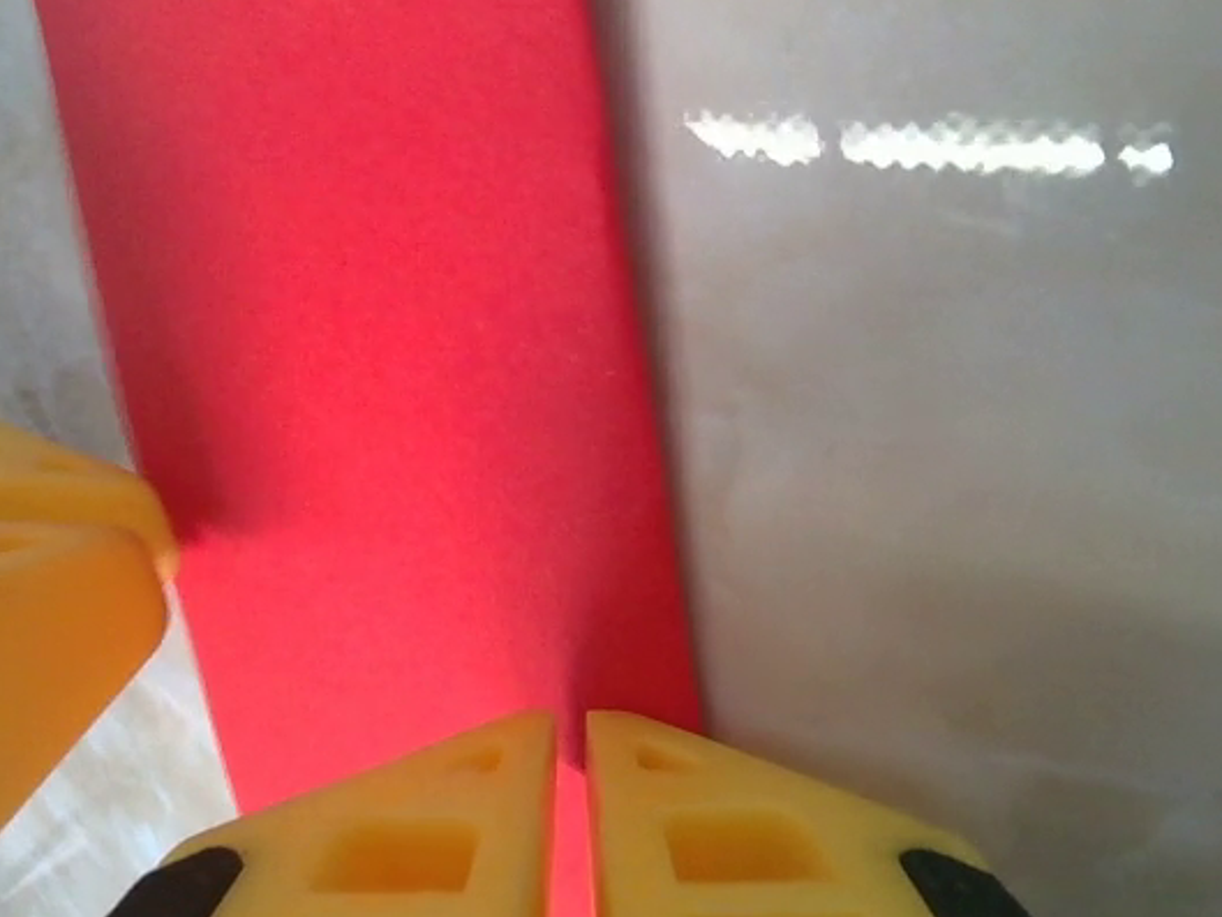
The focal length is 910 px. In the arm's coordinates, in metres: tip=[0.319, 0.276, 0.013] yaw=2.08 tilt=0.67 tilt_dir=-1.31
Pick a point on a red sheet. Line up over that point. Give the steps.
Red sheet: at (324, 54)
Going straight down, the gripper lands at: (589, 740)
Gap right in the picture ≈ -0.031 m
Gap up in the picture ≈ 0.069 m
Picture right, in the arm's axes = (cos(yaw), sin(yaw)) = (cos(2.08), sin(2.08)) = (-0.487, 0.873)
Picture up, in the arm's axes = (-sin(yaw), cos(yaw)) = (-0.873, -0.487)
Move = gap right × picture right + gap up × picture up = -0.031 × (-0.487, 0.873) + 0.069 × (-0.873, -0.487) = (-0.045, -0.061) m
Target = tip + move = (0.319, 0.276) + (-0.045, -0.061) = (0.274, 0.215) m
Distance to move = √((-0.045)² + (-0.061)²) = 0.076 m
Already lined up (within 0.02 m)? 0.076 ≥ 0.02, so no
